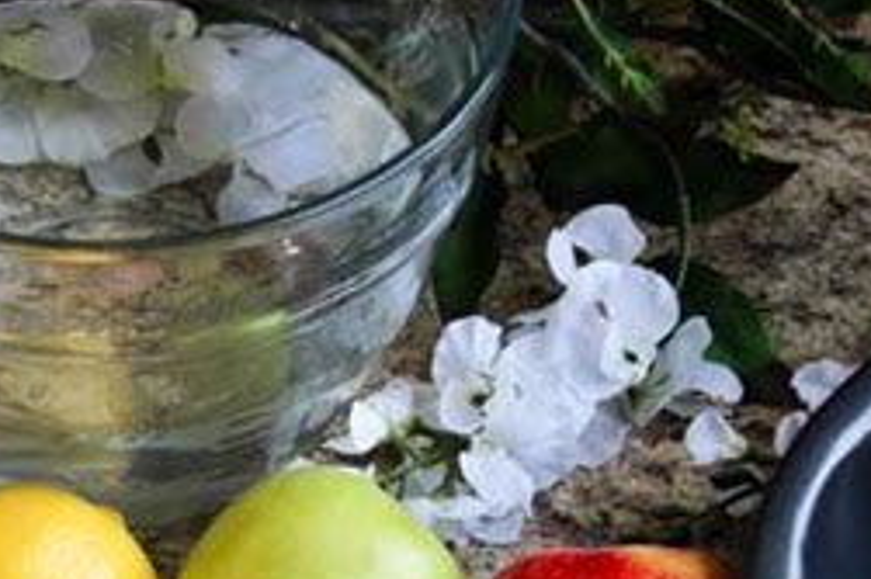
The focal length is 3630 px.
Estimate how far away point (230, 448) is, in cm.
94.7
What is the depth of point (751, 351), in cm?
96.4
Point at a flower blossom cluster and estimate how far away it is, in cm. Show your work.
Pixel: (546, 390)
Endpoints: (383, 483), (681, 310)
Size in pixels = sqrt((681 - 383)^2 + (483 - 310)^2) = 345 px
Real size ≈ 8.9 cm
Depth = focal length * real size / size in pixels = 3630 * 8.9 / 345 = 93.6 cm
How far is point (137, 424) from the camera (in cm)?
93.0
